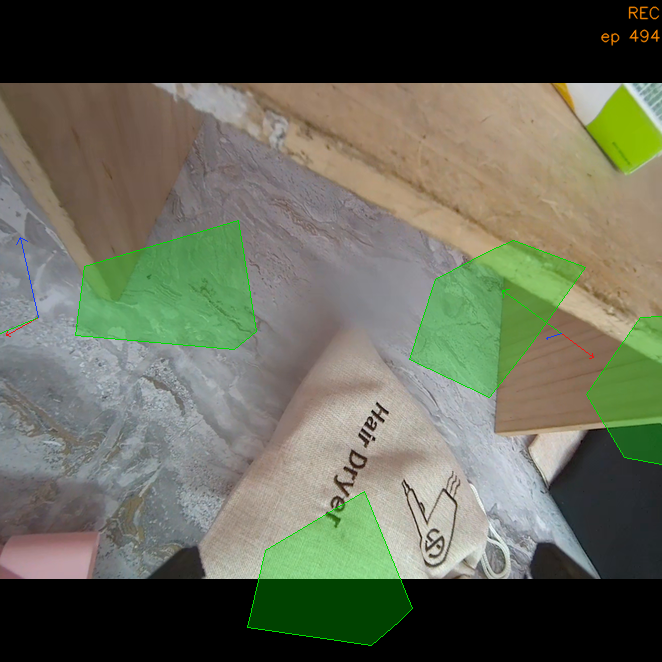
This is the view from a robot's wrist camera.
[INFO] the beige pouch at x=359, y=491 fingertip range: 13cm
